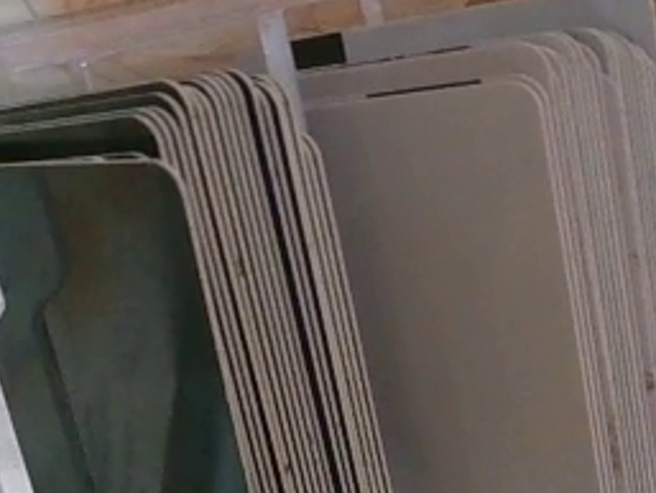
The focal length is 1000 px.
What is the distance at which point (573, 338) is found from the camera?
106 mm

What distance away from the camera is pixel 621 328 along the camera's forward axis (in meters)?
0.111

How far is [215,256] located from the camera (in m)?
0.087

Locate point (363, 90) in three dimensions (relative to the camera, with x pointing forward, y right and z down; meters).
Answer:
(0.118, 0.004, -0.018)

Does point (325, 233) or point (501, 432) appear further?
point (501, 432)

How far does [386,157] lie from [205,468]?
1.59 inches

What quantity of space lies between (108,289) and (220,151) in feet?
0.064

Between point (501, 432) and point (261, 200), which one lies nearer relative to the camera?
point (261, 200)

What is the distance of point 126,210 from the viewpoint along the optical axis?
0.294 feet

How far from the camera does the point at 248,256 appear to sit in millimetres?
89

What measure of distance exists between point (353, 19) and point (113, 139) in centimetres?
7.9

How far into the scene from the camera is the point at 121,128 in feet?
0.280

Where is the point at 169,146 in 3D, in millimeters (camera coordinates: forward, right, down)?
(83, -13, -8)

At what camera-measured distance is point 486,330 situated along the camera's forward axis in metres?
0.112

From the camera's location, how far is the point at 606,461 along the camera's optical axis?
0.110m

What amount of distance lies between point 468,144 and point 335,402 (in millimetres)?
31

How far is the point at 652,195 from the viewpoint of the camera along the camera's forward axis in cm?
11.4

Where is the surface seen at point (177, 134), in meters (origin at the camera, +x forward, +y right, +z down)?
(0.084, -0.013, -0.010)

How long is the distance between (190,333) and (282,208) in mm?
14

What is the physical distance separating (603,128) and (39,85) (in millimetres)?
76
